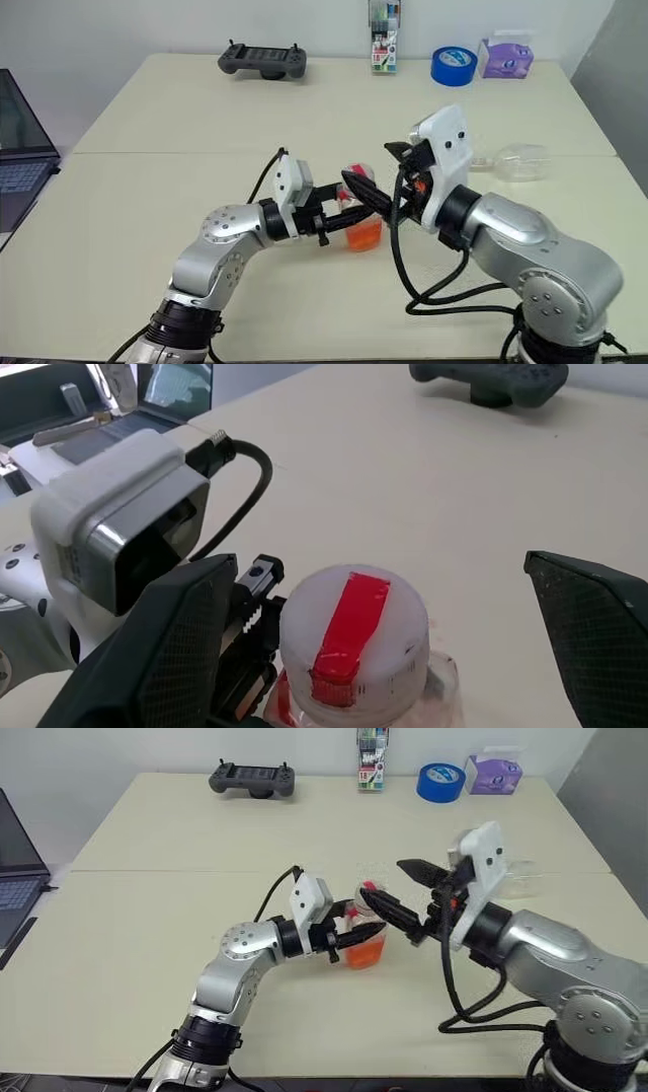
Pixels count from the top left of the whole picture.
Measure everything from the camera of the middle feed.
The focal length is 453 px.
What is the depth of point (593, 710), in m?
0.077
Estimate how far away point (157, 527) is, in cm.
13.0
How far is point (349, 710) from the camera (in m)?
0.103
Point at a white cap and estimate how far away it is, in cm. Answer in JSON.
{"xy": [354, 645], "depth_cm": 10.0}
